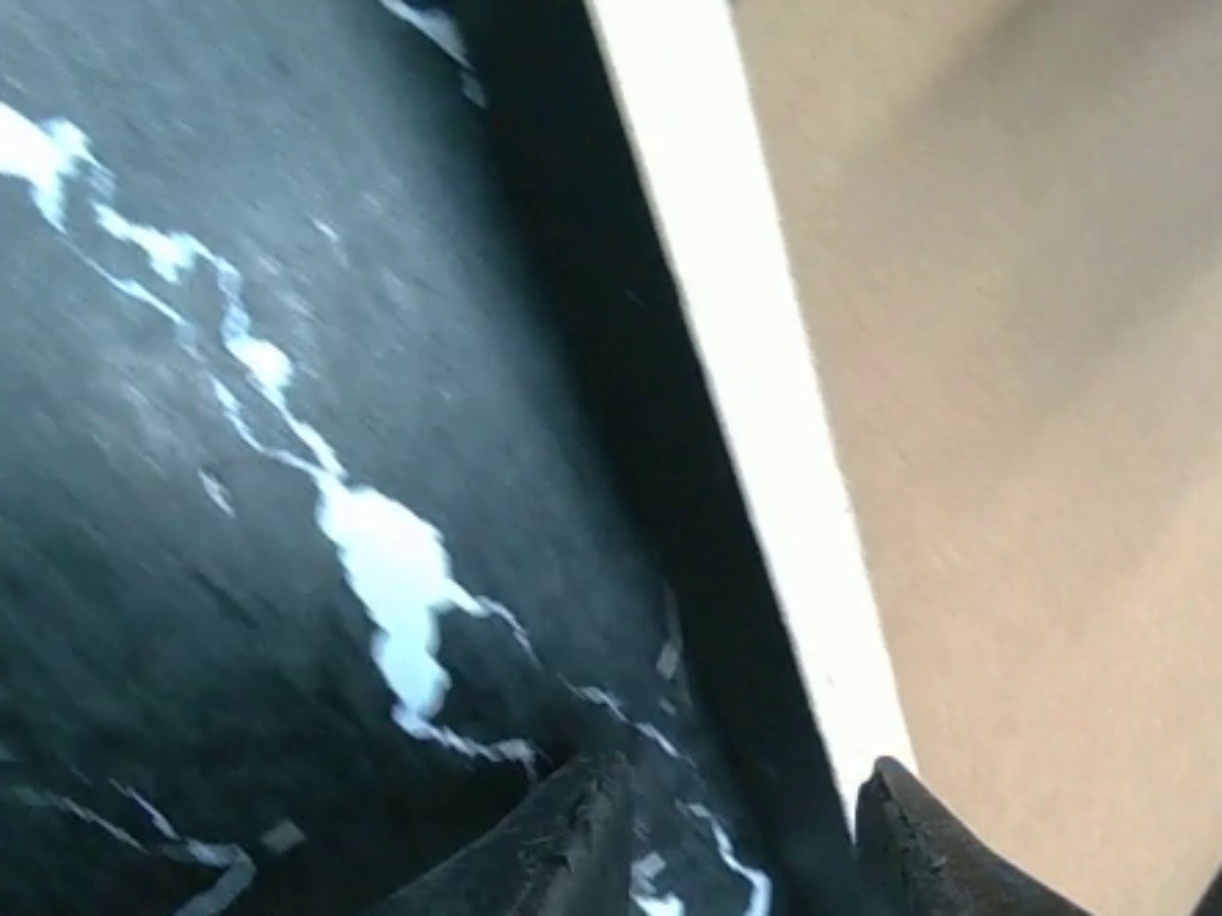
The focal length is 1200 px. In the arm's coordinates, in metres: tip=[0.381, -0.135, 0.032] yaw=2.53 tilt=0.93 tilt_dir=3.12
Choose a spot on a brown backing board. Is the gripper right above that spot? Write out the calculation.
Brown backing board: pixel (1140, 164)
Spot straight below the gripper: (657, 733)
Gap right in the image ≈ 0.107 m
Gap up in the image ≈ 0.068 m
Image right, in the arm's axes = (cos(yaw), sin(yaw)) = (cos(2.53), sin(2.53)) = (-0.819, 0.574)
Image up, in the arm's axes = (-sin(yaw), cos(yaw)) = (-0.574, -0.819)
Move = gap right × image right + gap up × image up = 0.107 × (-0.819, 0.574) + 0.068 × (-0.574, -0.819) = (-0.127, 0.006) m
New position = tip + move = (0.381, -0.135) + (-0.127, 0.006) = (0.254, -0.129) m
Distance to move = √((-0.127)² + 0.006²) = 0.127 m
Lined up (within 0.02 m)? 0.127 ≥ 0.02, so no
